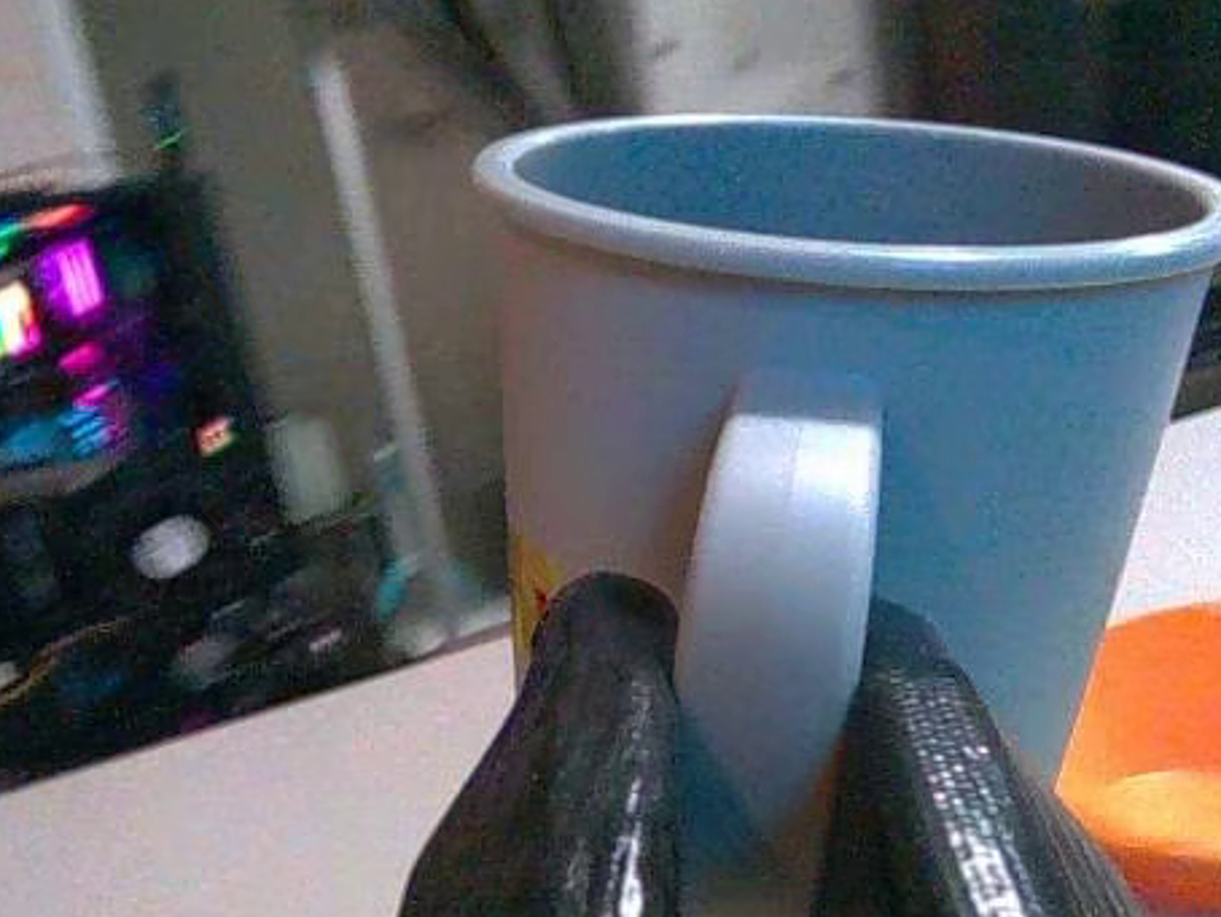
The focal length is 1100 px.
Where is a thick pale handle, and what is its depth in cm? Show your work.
Pixel: (783, 547)
Edges: (678, 652), (856, 678)
Apparent size = √((856 − 678)² + (678 − 652)²) = 180 px
Actual size ≈ 1.2 cm
Distance from the camera = focal length × actual size ÷ apparent size = 1100 × 1.2 ÷ 180 = 7.3 cm
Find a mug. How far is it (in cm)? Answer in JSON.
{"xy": [832, 361], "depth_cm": 9.0}
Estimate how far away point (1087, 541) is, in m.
0.110
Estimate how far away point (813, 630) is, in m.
0.074
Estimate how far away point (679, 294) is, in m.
0.091
